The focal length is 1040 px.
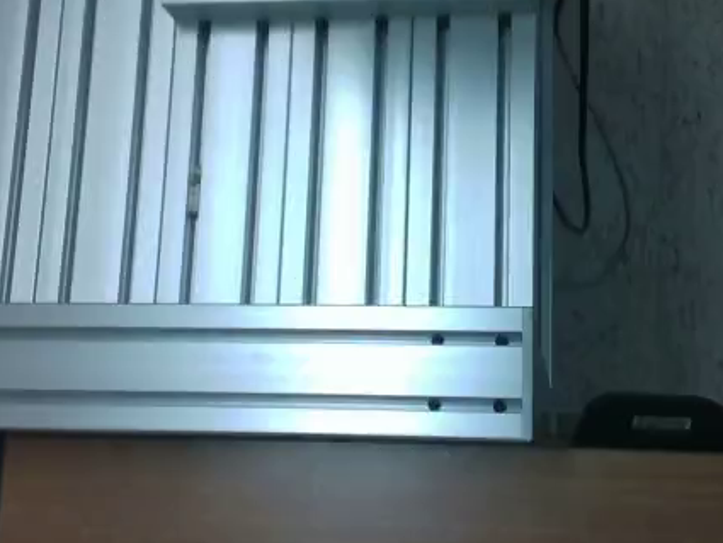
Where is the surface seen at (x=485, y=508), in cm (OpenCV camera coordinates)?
(6.1, 11.7, 51.5)

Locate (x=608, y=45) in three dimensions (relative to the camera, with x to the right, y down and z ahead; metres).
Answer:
(0.307, -0.282, 1.272)

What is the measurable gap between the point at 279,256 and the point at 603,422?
41.0 centimetres

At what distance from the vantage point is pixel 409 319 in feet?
1.548

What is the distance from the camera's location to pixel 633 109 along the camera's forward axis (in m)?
1.250

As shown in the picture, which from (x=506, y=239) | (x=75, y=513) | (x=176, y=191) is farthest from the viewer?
(x=75, y=513)

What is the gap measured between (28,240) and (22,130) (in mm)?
57

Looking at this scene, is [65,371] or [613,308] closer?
[65,371]

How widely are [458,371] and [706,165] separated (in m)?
0.854

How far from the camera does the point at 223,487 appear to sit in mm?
542

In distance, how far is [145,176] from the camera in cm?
51.4

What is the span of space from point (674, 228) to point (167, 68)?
83.5 centimetres

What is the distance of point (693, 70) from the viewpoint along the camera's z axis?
4.077 feet

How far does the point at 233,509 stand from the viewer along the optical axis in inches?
21.22

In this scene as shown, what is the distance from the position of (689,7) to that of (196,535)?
981mm

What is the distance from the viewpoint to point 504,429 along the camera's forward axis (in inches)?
18.14

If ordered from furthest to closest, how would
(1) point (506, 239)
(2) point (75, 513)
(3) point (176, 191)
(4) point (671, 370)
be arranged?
(4) point (671, 370)
(2) point (75, 513)
(3) point (176, 191)
(1) point (506, 239)

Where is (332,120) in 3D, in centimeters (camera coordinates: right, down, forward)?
(-1.4, -7.3, 50.0)

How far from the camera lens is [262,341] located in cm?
48.8

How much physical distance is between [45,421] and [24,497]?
0.252 feet

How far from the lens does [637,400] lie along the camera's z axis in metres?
0.820

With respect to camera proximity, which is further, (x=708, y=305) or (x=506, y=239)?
(x=708, y=305)
